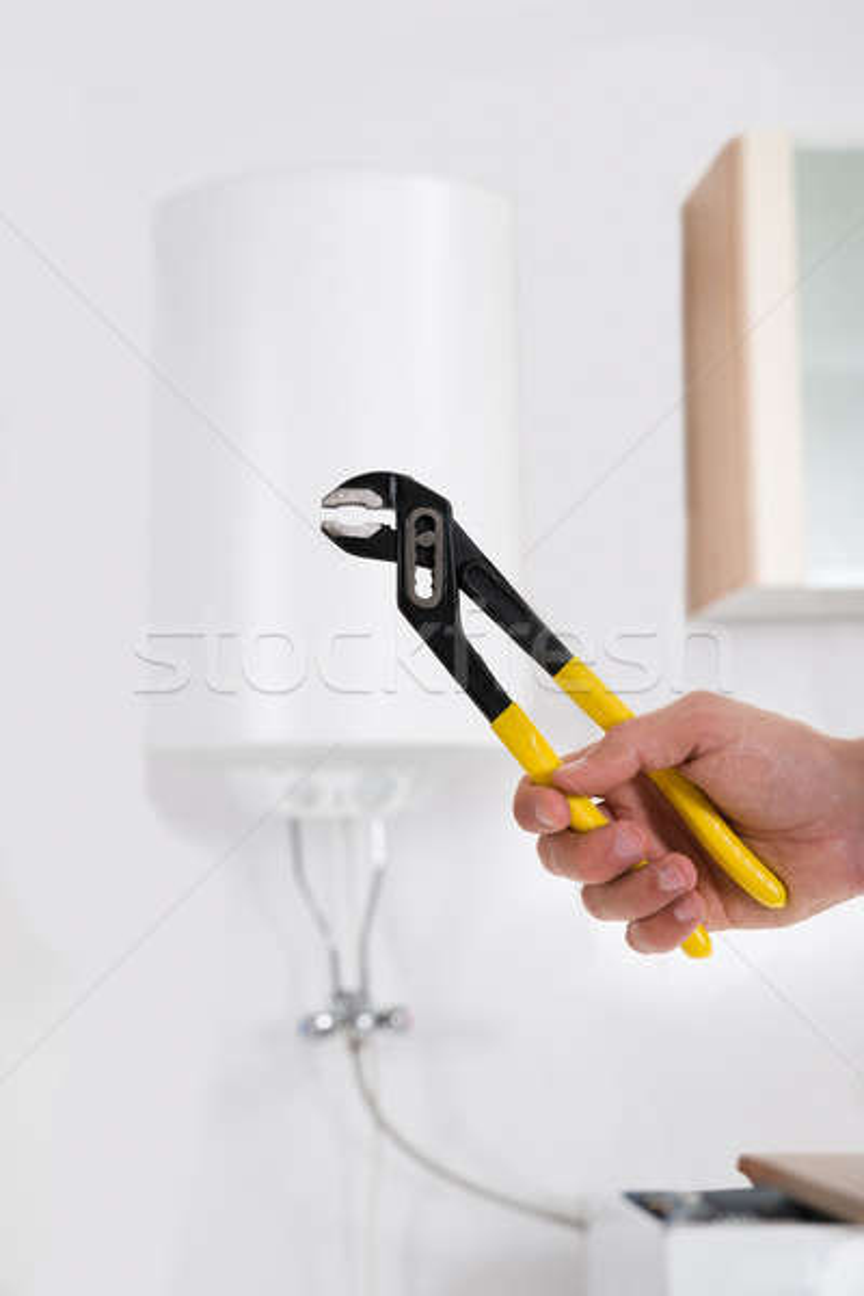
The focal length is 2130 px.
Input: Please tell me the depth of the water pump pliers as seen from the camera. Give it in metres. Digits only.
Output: 0.841
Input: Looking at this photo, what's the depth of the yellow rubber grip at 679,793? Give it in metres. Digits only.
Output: 0.884
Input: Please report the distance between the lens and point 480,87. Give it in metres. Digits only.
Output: 1.246
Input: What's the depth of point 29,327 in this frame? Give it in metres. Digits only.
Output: 1.219
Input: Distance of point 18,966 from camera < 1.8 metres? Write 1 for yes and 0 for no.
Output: 1
